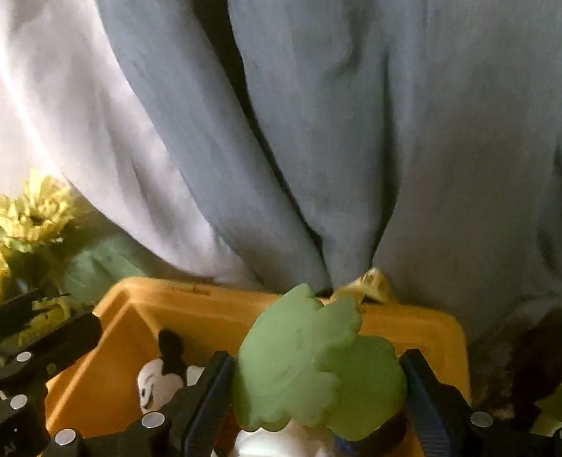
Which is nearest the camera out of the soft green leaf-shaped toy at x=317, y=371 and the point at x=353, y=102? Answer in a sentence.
In this photo, of the soft green leaf-shaped toy at x=317, y=371 and the point at x=353, y=102, the one closer to the camera is the soft green leaf-shaped toy at x=317, y=371.
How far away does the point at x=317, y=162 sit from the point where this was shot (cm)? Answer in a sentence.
From the lens, the point at x=317, y=162 is about 20.5cm away.
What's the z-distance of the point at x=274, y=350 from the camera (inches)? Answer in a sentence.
In this image, the depth of the point at x=274, y=350 is roughly 3.9in.
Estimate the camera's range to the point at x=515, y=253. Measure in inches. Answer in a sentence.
In this image, the depth of the point at x=515, y=253 is roughly 6.3in.
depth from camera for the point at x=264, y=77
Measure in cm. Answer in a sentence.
The point at x=264, y=77 sits 17.5cm from the camera.
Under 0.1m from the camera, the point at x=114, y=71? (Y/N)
N.
